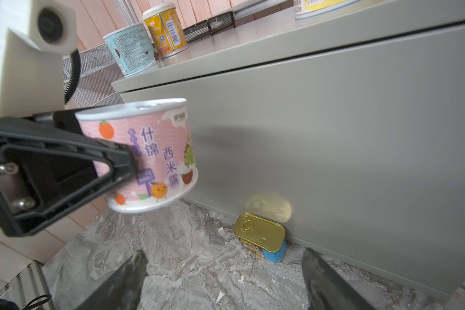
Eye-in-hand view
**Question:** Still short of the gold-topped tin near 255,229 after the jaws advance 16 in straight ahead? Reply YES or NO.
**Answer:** NO.

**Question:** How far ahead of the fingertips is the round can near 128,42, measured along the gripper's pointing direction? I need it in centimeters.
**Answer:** About 28.9 cm.

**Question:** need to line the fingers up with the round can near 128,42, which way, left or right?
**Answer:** Left.

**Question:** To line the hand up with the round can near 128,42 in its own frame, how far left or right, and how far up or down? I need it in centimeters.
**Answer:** Left by 15.2 cm / up by 11.3 cm.

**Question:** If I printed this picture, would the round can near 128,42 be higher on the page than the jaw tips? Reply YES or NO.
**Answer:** YES.

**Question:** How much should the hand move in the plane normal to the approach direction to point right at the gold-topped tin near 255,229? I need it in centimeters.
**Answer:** Right by 6.9 cm / down by 19.6 cm.

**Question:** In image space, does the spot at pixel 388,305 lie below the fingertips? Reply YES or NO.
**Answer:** YES.

